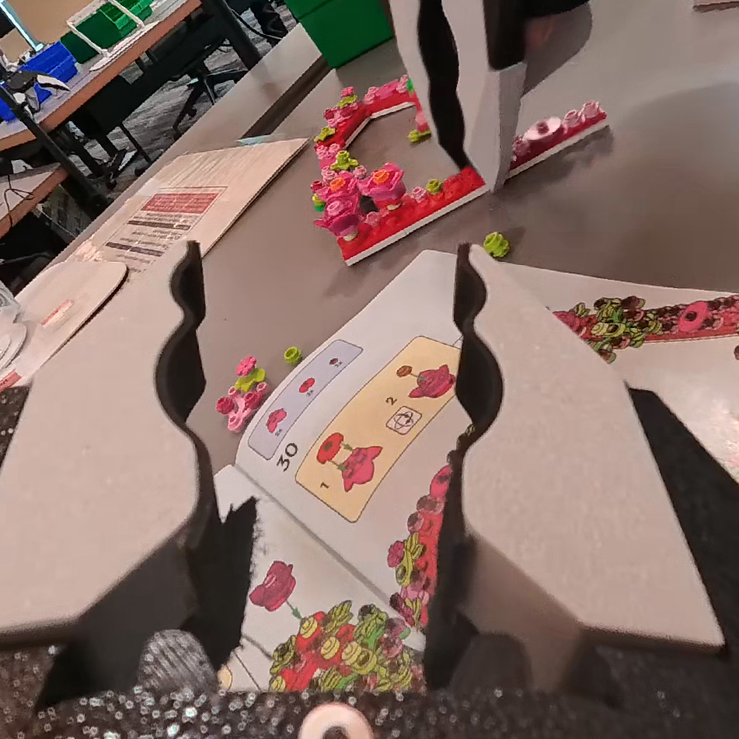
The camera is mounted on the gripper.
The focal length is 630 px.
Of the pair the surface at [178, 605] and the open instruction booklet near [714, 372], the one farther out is the open instruction booklet near [714, 372].
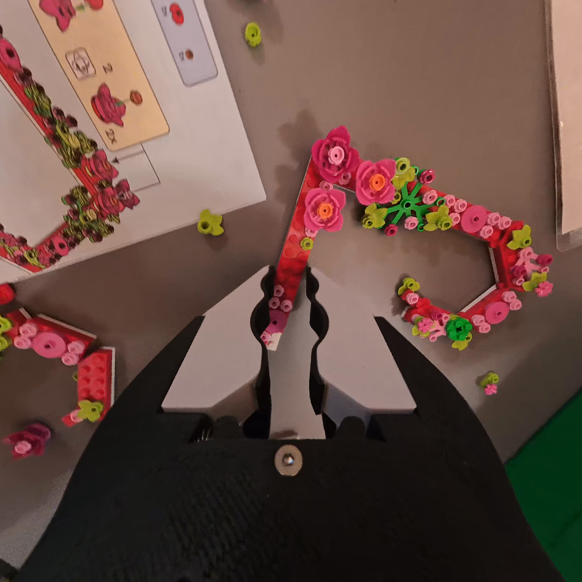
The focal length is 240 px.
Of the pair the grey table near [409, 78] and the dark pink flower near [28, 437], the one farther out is the dark pink flower.
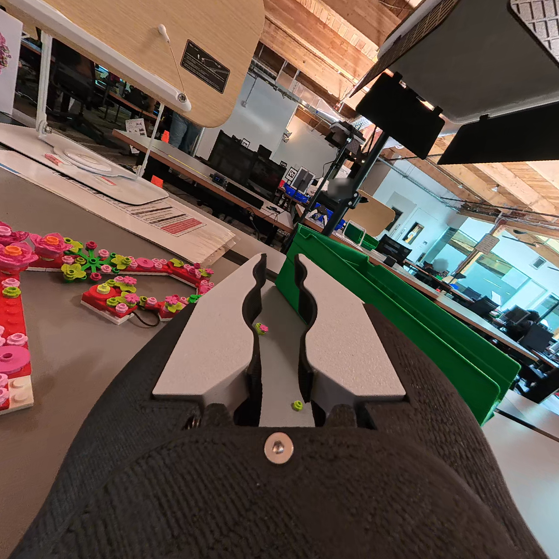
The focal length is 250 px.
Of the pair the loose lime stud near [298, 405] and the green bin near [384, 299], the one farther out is the green bin.
